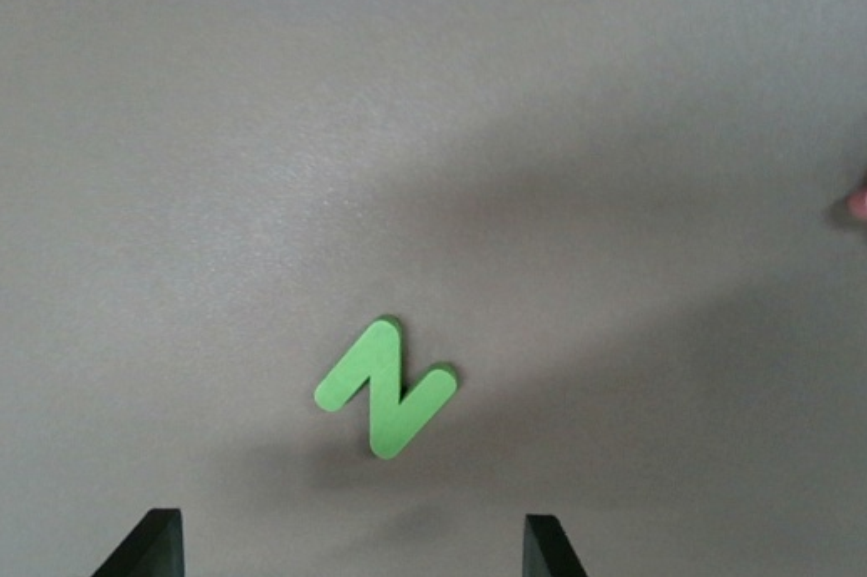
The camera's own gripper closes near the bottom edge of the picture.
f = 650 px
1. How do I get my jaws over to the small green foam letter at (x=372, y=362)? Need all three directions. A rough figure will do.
right: 0 cm / up: 5 cm / forward: 2 cm
